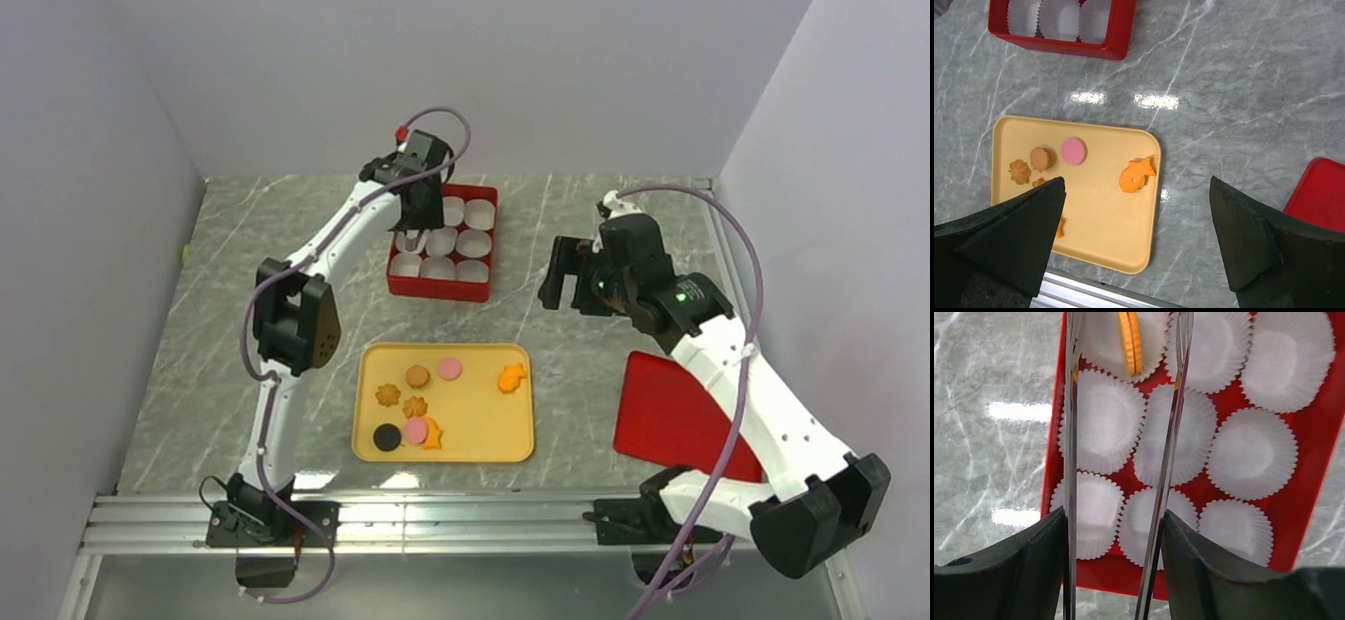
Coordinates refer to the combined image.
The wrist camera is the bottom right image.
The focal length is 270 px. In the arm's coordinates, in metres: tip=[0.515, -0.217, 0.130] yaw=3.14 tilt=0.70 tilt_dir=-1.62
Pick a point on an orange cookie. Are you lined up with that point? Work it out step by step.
Orange cookie: at (1128, 341)
Spot straight below the gripper: (1115, 485)
Gap right in the image: about 0.010 m
Gap up in the image: about 0.110 m
Image right, in the arm's axes = (cos(yaw), sin(yaw)) = (cos(3.14), sin(3.14)) = (-1.000, 0.002)
Image up, in the arm's axes = (-sin(yaw), cos(yaw)) = (-0.002, -1.000)
Move = gap right * image right + gap up * image up = 0.010 * (-1.000, 0.002) + 0.110 * (-0.002, -1.000) = (-0.010, -0.110) m
New position = tip + move = (0.515, -0.217) + (-0.010, -0.110) = (0.505, -0.327) m
Distance to move = sqrt((-0.010)^2 + (-0.110)^2) = 0.110 m
Lined up (within 0.02 m)? 0.110 >= 0.02, so no
